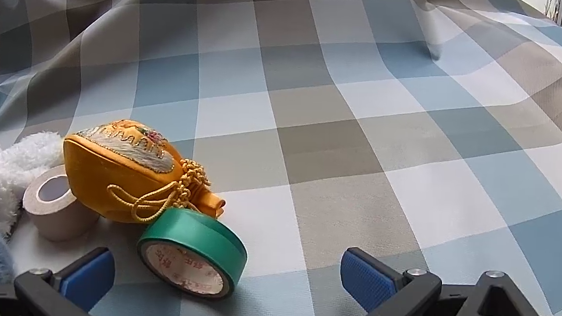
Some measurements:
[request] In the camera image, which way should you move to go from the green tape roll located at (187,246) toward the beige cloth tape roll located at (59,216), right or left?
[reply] Left.
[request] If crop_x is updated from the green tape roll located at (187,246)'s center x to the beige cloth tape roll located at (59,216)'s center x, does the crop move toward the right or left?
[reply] Left.
